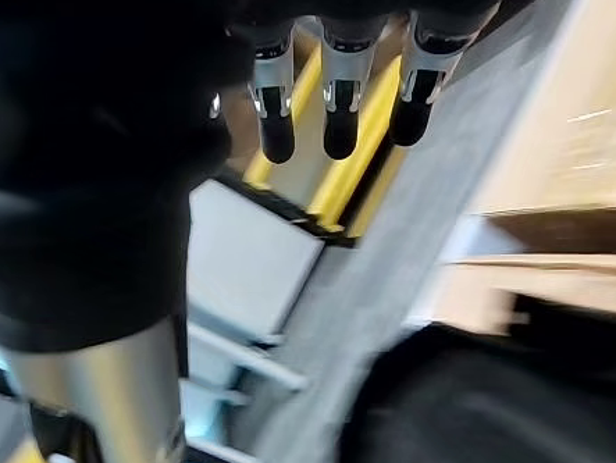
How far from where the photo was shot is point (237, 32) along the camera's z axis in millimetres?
63

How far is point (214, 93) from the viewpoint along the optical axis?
6.6cm

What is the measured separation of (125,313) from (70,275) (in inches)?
0.49

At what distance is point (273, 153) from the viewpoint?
0.185 meters

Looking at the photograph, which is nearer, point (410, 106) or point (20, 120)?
point (20, 120)

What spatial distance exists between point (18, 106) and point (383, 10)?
6.1 cm

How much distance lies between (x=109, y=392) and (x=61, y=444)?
0.016m

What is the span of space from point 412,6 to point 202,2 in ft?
0.133

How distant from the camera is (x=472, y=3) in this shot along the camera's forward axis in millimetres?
77

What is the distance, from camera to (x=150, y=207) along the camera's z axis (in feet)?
0.215

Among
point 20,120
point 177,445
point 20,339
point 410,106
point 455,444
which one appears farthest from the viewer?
point 455,444

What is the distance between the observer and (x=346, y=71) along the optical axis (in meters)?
0.142

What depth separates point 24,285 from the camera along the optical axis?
0.066 metres

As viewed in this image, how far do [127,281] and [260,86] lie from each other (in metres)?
0.094

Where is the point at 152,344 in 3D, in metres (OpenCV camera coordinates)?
(-0.030, 0.021, 0.082)

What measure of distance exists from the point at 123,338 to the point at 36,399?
21 mm

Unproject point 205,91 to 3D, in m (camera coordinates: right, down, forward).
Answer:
(-0.015, -0.021, 0.062)

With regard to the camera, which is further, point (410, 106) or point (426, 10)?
point (410, 106)

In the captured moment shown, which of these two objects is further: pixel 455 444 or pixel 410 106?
pixel 455 444

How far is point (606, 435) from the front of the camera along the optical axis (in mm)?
141

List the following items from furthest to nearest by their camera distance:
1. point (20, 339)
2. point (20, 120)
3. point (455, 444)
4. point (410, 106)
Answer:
point (455, 444), point (410, 106), point (20, 339), point (20, 120)

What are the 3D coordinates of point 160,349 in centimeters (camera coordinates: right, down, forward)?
(-2.9, 2.3, 8.4)

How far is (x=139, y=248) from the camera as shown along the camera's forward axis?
2.67 inches
